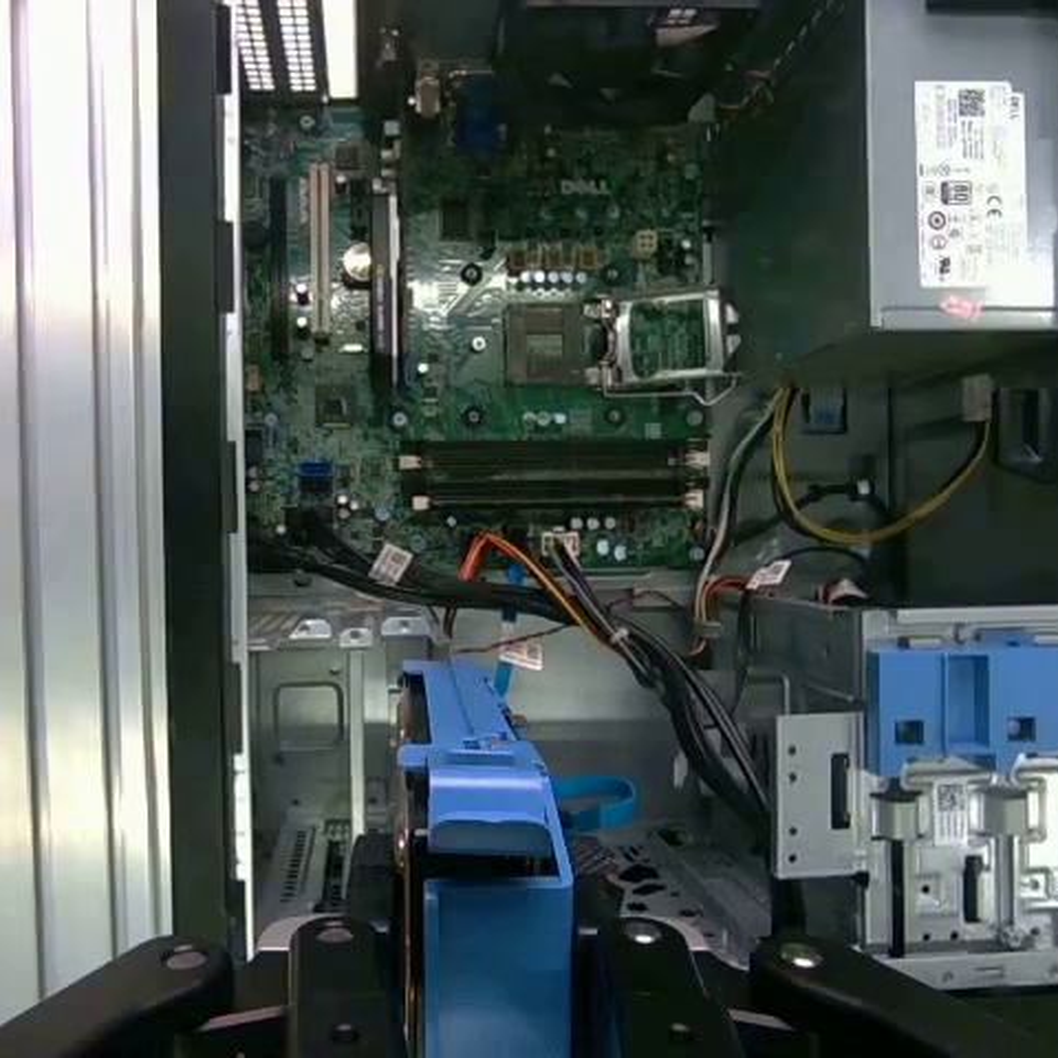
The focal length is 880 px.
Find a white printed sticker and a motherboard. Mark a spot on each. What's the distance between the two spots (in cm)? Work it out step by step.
White printed sticker: pixel (973, 155), depth ~ 32.7 cm
Motherboard: pixel (477, 307), depth ~ 46.1 cm
Difference across the image ~ 18.0 cm
Depth difference = 46.1 - 32.7 = 13.4 cm
Straight-line distance = sqrt(difference across the image**2 + depth difference**2) = sqrt(18.0**2 + 13.4**2) = 22.4 cm
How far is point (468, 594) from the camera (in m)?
0.398
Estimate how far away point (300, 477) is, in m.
0.448
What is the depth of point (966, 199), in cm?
32.7
